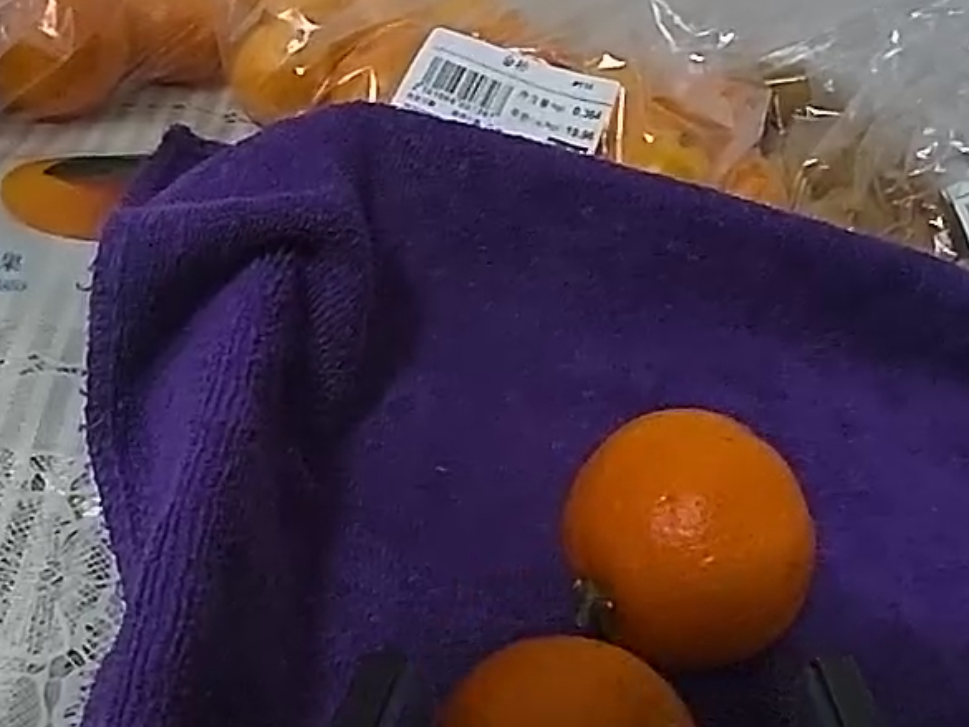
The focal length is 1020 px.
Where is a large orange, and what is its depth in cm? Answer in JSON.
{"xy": [686, 525], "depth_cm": 15.0}
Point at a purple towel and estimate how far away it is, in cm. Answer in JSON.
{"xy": [363, 330], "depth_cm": 18.7}
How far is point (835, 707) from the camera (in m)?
0.103
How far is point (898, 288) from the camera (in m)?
0.251
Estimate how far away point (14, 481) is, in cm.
15.7
